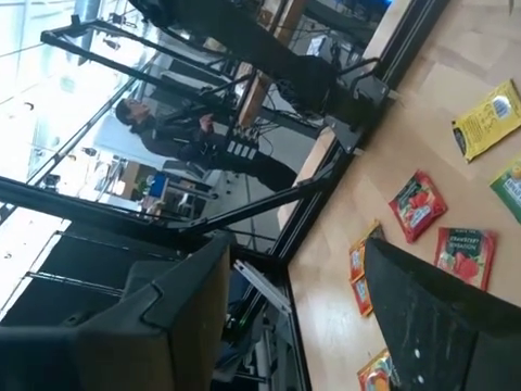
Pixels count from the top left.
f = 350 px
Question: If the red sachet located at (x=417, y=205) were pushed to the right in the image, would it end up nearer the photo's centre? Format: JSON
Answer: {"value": "no"}

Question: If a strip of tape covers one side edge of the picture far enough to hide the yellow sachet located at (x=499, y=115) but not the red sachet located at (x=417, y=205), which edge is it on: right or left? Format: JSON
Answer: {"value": "right"}

